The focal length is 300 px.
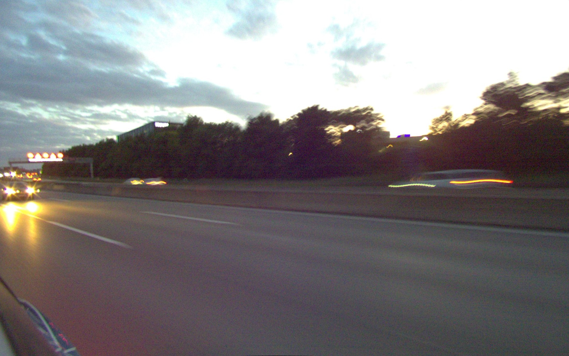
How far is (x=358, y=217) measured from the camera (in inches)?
429

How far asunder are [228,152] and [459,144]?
3996cm

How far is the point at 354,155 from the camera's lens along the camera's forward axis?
44.2m

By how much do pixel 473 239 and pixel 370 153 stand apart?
39631 millimetres

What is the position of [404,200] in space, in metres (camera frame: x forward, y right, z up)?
(10.19, 4.29, -0.77)

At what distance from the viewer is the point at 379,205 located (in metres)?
10.8

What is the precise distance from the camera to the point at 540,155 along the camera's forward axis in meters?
27.1

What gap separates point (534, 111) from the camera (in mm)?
28147

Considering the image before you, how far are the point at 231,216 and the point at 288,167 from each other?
35324 millimetres

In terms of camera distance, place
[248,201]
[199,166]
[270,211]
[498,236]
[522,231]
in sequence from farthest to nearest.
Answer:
[199,166], [248,201], [270,211], [522,231], [498,236]

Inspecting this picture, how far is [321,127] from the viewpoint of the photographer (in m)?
42.6

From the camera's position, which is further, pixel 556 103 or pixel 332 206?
pixel 556 103

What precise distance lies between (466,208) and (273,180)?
40.9m

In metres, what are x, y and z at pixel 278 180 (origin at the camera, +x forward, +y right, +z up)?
(48.33, -0.34, -0.60)

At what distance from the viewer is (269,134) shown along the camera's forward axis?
48603 mm

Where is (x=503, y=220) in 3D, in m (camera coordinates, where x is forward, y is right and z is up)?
(8.38, 6.32, -1.21)

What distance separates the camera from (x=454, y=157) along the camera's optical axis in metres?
32.1

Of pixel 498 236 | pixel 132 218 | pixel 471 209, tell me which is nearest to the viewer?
pixel 498 236

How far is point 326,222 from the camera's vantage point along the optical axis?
9.75 meters

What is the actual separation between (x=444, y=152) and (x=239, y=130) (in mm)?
39967

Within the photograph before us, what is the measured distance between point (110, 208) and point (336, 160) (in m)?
31.4

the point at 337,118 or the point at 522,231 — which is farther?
the point at 337,118
